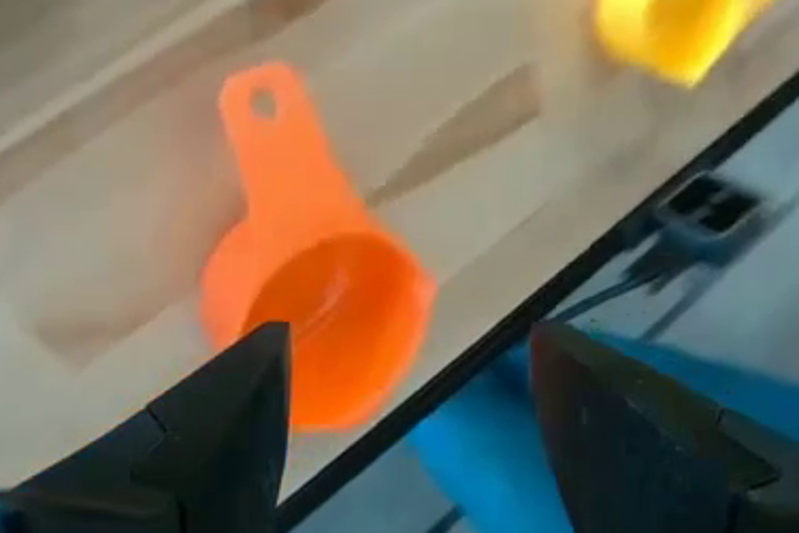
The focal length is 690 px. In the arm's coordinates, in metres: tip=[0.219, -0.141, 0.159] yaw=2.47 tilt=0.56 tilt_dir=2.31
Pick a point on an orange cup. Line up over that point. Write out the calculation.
Orange cup: pixel (307, 280)
Where the gripper would land: (127, 114)
Error right in the image ≈ 0.063 m
Error up in the image ≈ -0.079 m
Image right, in the arm's axes = (cos(yaw), sin(yaw)) = (cos(2.47), sin(2.47)) = (-0.783, 0.622)
Image up, in the arm's axes = (-sin(yaw), cos(yaw)) = (-0.622, -0.783)
Move = error right × image right + error up × image up = 0.063 × (-0.783, 0.622) + (-0.079) × (-0.622, -0.783) = (0.000, 0.101) m
Goal = tip + move = (0.219, -0.141) + (0.000, 0.101) = (0.219, -0.040) m
Distance to move = √(0.000² + 0.101²) = 0.101 m
Lined up to begin with (within 0.02 m)? 0.101 ≥ 0.02, so no
